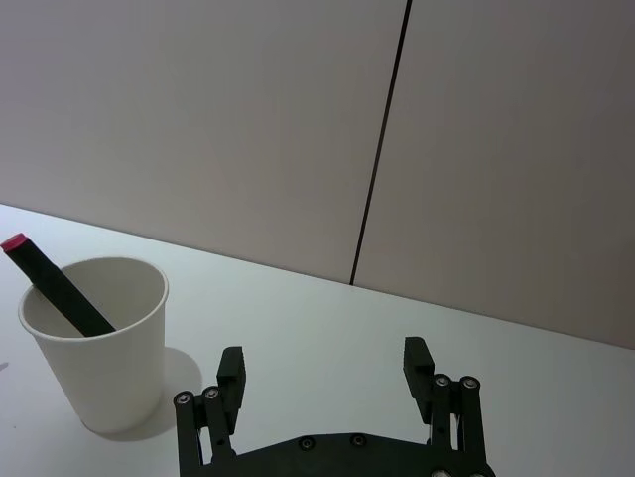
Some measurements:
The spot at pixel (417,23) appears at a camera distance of thirty-four centimetres.
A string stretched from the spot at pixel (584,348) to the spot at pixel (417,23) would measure forty-one centimetres.
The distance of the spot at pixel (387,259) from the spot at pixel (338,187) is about eleven centimetres.
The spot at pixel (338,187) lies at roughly forty-four centimetres from the camera.
